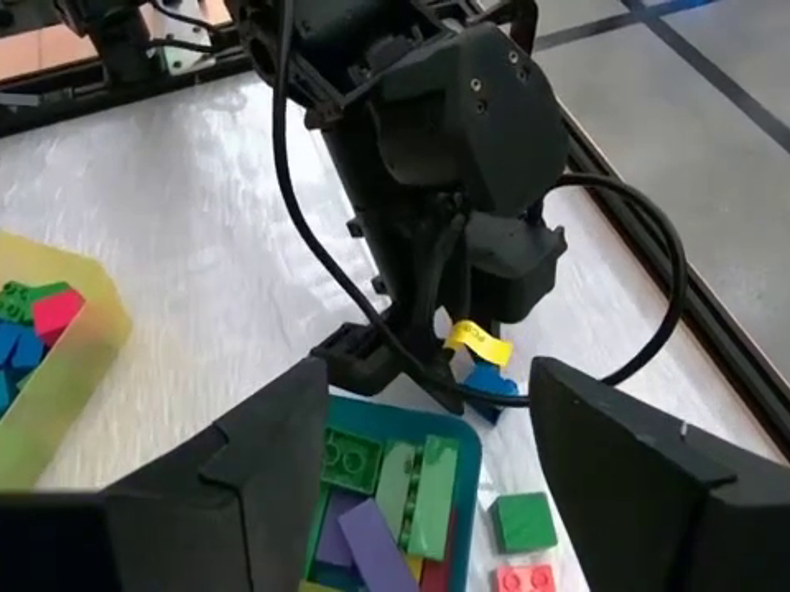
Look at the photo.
fingers -> the green block at pixel <520, 522>: lateral, vertical, depth (meters)? Answer: Right: 0.077 m, down: 0.177 m and forward: 0.151 m.
